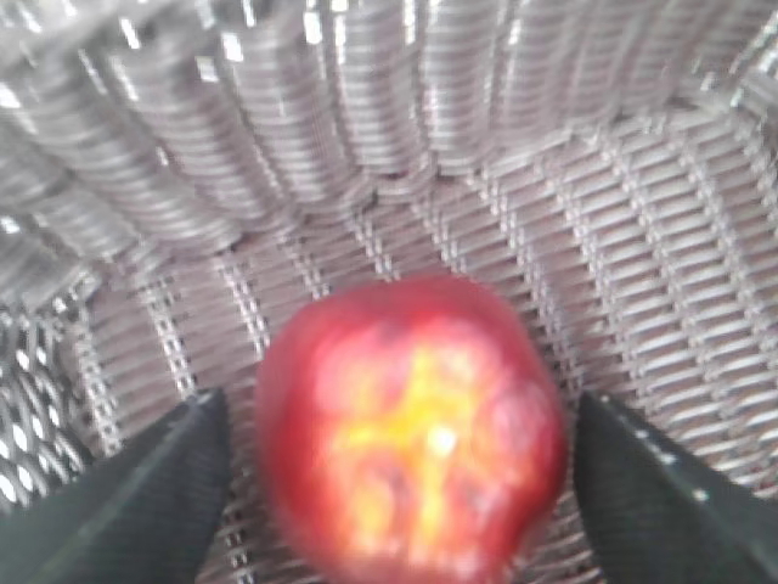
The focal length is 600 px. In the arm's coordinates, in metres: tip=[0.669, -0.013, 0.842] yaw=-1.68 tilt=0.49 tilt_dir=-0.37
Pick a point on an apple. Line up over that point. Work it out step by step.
Apple: at (368, 467)
Where the gripper would land: (400, 429)
Error right in the image ≈ -0.009 m
Error up in the image ≈ -0.002 m
Image right, in the arm's axes = (cos(yaw), sin(yaw)) = (cos(-1.68), sin(-1.68)) = (-0.109, -0.994)
Image up, in the arm's axes = (-sin(yaw), cos(yaw)) = (0.994, -0.109)
Move = error right · image right + error up · image up = -0.009 · (-0.109, -0.994) + (-0.002) · (0.994, -0.109) = (-0.001, 0.009) m
Goal = tip + move = (0.669, -0.013) + (-0.001, 0.009) = (0.668, -0.004) m
Length of the move = √((-0.001)² + 0.009²) = 0.009 m
Lined up already (within 0.02 m)? 0.009 < 0.02, so yes
